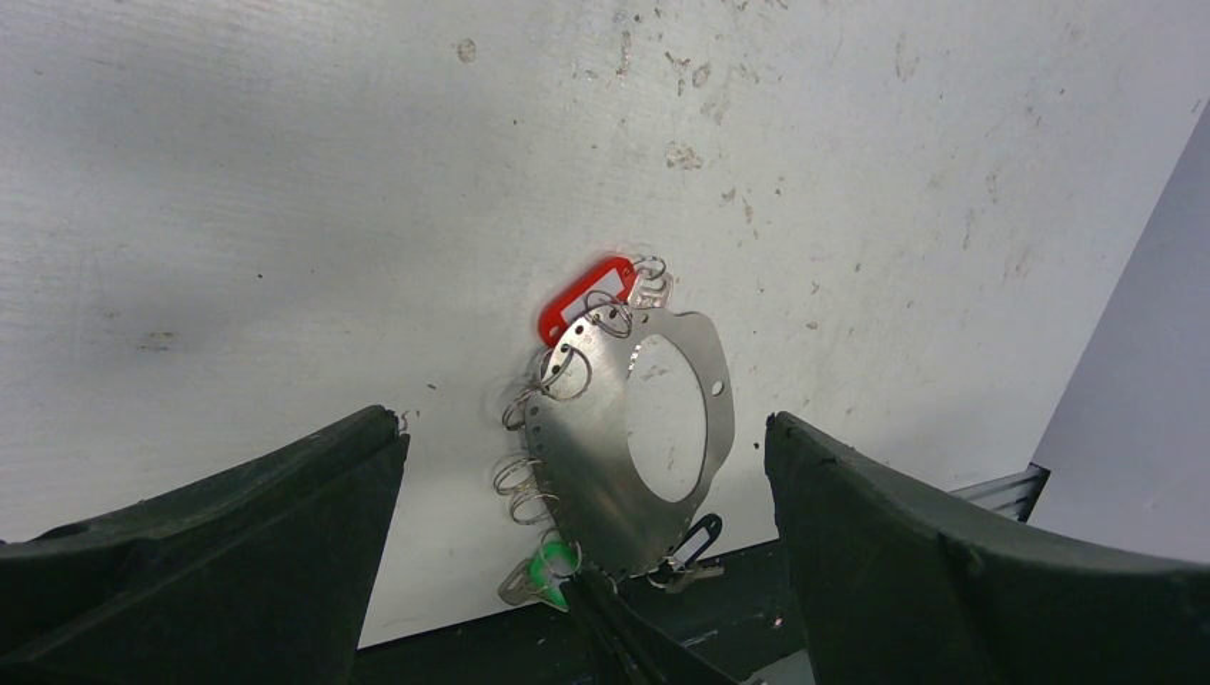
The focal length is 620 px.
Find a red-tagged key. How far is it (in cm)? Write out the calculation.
Pixel: (611, 274)
Edges: (538, 326), (634, 269)
Apparent size = √((634 - 538)² + (326 - 269)²) = 112 px
Real size ≈ 4.8 cm
Distance from the camera = focal length × real size / apparent size = 620 × 4.8 / 112 = 26.6 cm
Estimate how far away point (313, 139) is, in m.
0.180
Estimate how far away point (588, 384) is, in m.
0.276
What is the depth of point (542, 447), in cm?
27.4
